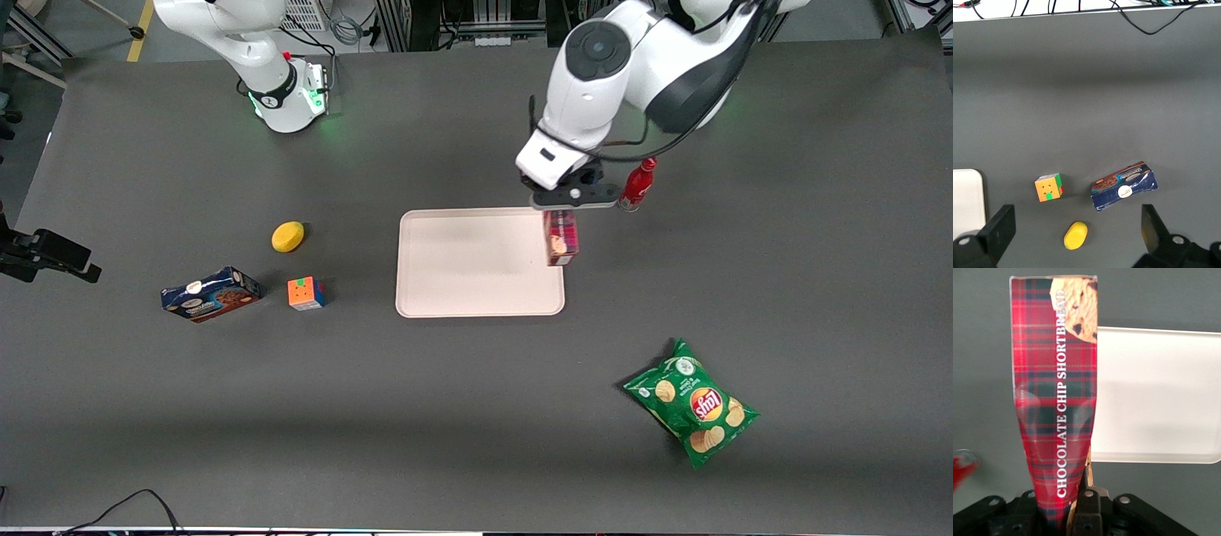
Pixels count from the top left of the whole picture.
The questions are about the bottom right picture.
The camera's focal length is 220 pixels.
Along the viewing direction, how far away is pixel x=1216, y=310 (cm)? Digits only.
42.4
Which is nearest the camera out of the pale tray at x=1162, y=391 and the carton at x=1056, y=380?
carton
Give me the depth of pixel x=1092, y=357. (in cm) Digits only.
9.0
